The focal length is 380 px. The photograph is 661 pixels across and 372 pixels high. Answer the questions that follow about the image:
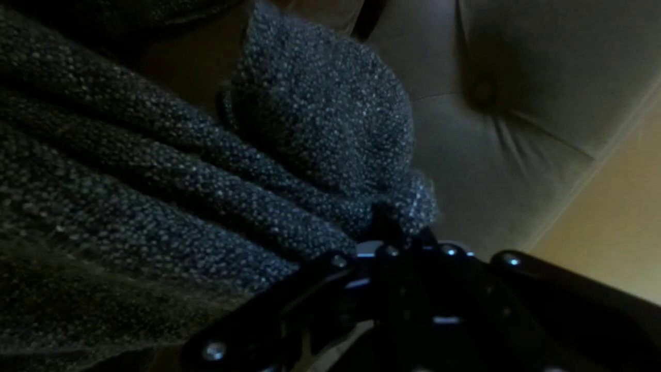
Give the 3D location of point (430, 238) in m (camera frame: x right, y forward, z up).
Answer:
(0.037, 0.141, -0.019)

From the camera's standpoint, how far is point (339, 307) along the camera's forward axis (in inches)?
4.79

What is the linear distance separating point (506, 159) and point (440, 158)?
62 millimetres

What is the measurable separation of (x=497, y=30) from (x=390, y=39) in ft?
0.34

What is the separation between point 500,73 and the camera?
356 millimetres

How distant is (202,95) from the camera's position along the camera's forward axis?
39.0cm

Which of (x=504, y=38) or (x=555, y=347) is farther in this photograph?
(x=504, y=38)

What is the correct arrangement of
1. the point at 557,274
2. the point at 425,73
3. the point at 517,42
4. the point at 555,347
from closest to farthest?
the point at 555,347 < the point at 557,274 < the point at 517,42 < the point at 425,73

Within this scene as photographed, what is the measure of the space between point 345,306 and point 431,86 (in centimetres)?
30.4

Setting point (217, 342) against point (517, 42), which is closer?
point (217, 342)

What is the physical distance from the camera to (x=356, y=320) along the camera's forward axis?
125 mm

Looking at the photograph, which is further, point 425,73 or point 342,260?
point 425,73

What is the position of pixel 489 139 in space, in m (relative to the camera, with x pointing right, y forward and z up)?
(0.153, 0.369, 0.047)

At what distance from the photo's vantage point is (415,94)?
1.276ft

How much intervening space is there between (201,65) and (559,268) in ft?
1.20

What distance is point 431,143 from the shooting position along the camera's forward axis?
37.7cm

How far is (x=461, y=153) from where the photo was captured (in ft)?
1.23

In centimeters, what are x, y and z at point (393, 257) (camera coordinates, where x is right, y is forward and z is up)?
(2.0, 12.4, -2.3)

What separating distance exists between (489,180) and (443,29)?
15.5 cm

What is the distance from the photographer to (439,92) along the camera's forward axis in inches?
14.72

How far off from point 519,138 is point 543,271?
0.933 feet

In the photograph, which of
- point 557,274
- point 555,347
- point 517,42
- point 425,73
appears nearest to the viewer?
point 555,347

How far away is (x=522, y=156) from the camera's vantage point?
0.37 m
